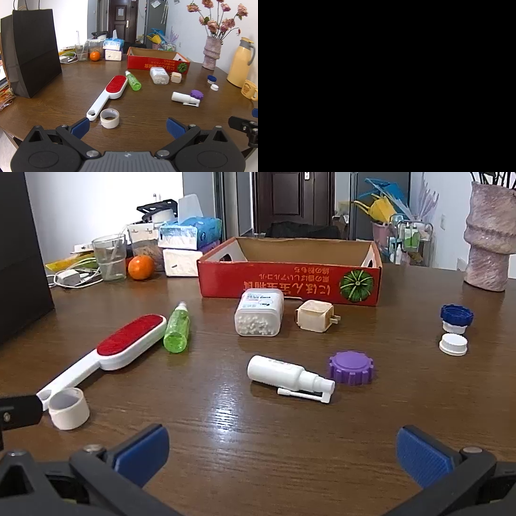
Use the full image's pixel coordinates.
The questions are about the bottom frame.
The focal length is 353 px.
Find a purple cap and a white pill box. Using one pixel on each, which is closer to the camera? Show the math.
Purple cap: at (351, 368), depth: about 39.0 cm
White pill box: at (259, 313), depth: about 47.8 cm
Compare the depths: 39.0 < 47.8
Closer to the camera: purple cap
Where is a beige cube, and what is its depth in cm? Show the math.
Position in the image: (315, 316)
Opposite edges: (296, 313), (338, 320)
Span in the image = sqrt((338 - 296)^2 + (320 - 313)^2) = 43 px
True span: about 6.1 cm
Depth = focal length * true span / span in the image = 353 * 6.1 / 43 = 50.1 cm
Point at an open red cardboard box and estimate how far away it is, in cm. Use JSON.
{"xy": [291, 282], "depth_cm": 59.4}
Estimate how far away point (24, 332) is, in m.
0.531
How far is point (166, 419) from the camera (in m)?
0.338
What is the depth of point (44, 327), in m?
0.543
